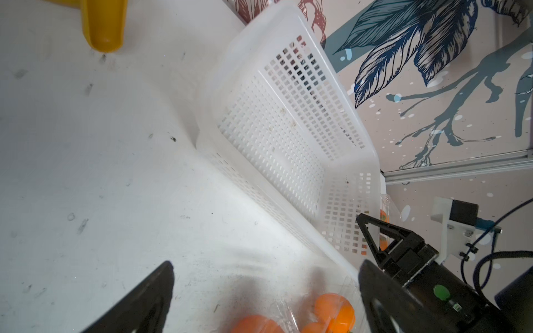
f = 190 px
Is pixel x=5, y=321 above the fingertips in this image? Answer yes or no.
No.
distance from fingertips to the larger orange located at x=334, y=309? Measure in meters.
Around 0.277 meters to the larger orange located at x=334, y=309.
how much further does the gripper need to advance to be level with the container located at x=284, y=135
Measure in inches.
11.1 inches from the fingertips.
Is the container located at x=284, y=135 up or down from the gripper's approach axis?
To aim directly at the container located at x=284, y=135, the end effector must shift, in its own frame, down.
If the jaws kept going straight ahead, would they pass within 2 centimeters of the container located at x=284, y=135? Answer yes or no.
no
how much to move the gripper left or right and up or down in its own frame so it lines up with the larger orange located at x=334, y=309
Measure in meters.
To line the gripper up with the larger orange located at x=334, y=309 in its own frame, it should move 0.107 meters to the right and 0.234 meters down.
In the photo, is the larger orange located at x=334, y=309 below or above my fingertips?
In the photo, the larger orange located at x=334, y=309 is below the fingertips.
